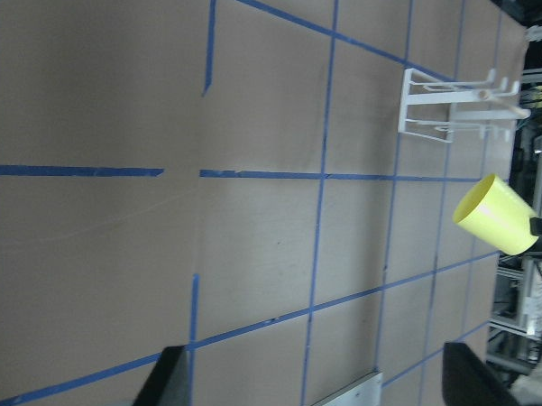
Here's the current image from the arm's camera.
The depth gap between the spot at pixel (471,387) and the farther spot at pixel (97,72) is 33.5 centimeters.
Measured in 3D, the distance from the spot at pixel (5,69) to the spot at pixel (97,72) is 8.7 centimeters.
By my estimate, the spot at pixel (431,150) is 98.7 centimeters from the camera.
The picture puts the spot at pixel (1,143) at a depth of 40.5 centimeters.
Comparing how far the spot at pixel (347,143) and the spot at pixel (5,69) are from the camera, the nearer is the spot at pixel (5,69).
